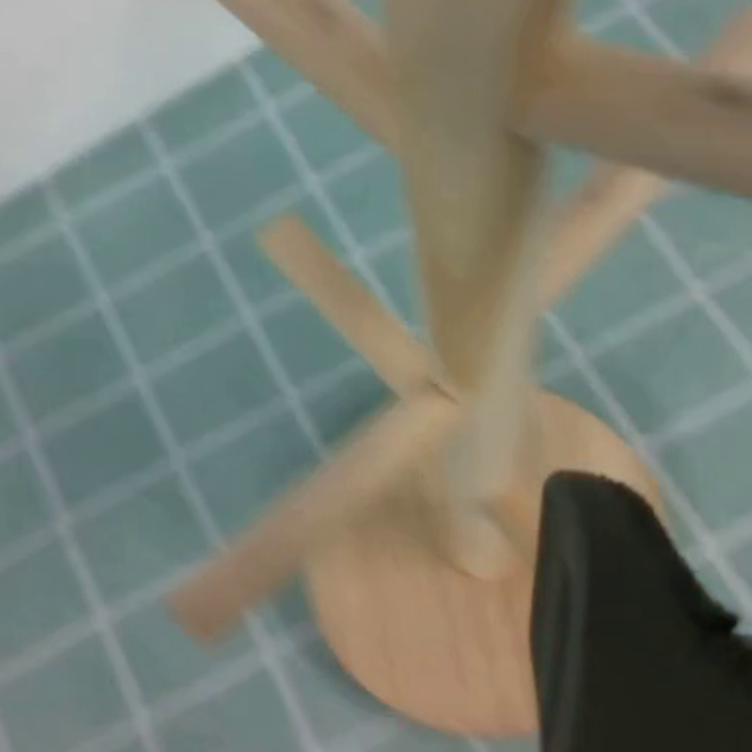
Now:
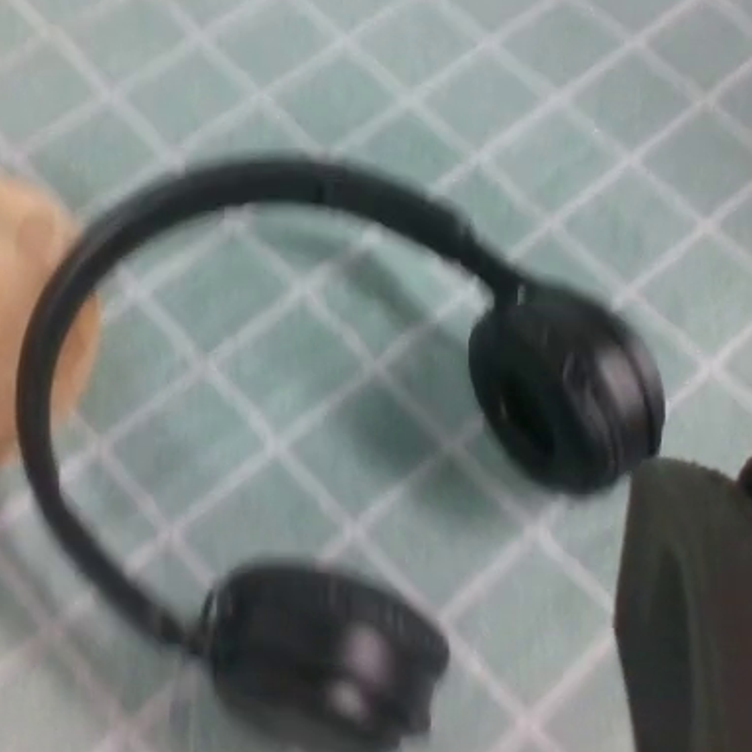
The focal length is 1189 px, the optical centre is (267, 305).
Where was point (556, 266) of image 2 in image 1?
out of view
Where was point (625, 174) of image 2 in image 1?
out of view
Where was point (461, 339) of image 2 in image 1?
out of view
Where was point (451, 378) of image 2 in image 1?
out of view
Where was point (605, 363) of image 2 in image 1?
out of view
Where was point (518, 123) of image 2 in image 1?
out of view
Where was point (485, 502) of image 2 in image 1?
out of view
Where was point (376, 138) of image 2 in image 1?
out of view
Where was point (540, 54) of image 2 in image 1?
out of view
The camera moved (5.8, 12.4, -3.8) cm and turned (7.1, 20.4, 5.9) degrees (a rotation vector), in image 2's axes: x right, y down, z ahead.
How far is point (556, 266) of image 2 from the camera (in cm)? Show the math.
In image 1: out of view, so can't triangulate
Depth by eye ≈ 45.2 cm
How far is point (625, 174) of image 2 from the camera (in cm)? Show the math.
In image 1: out of view, so can't triangulate
Depth by eye ≈ 47.7 cm
